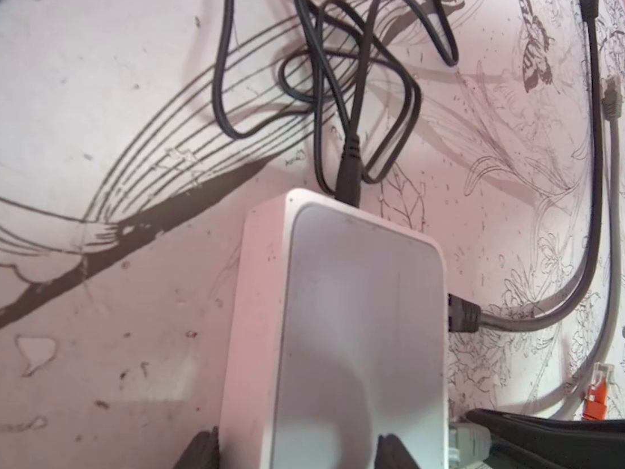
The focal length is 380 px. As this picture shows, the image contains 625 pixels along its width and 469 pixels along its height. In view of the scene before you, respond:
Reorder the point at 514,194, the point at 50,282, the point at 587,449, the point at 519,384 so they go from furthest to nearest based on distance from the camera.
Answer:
the point at 514,194 > the point at 519,384 > the point at 587,449 > the point at 50,282

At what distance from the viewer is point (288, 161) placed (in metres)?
0.127

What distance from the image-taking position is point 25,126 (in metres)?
0.082

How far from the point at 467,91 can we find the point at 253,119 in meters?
0.144

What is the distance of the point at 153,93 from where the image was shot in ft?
0.332

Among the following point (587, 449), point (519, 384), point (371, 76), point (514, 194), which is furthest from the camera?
point (514, 194)

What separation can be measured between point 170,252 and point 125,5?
0.062 meters

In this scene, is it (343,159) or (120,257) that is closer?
(120,257)

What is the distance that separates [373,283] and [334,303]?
0.015 metres

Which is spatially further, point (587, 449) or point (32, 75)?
point (587, 449)

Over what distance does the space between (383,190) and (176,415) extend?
0.106 m

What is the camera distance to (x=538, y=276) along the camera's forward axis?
23.5 cm

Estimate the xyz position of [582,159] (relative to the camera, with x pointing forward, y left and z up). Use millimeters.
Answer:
(322, -220, 57)

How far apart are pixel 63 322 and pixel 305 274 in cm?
5.5

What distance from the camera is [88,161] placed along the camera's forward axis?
89 mm

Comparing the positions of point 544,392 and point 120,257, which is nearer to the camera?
point 120,257

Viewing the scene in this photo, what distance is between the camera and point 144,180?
0.316ft

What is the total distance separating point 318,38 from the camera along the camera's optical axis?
14.1 cm

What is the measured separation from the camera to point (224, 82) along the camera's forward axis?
116mm

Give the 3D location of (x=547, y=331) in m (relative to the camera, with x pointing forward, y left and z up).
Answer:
(0.231, -0.138, -0.054)

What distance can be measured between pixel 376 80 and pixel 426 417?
0.401ft

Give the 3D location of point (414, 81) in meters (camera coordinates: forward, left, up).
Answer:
(0.181, -0.047, 0.067)

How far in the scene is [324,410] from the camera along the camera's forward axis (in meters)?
0.090
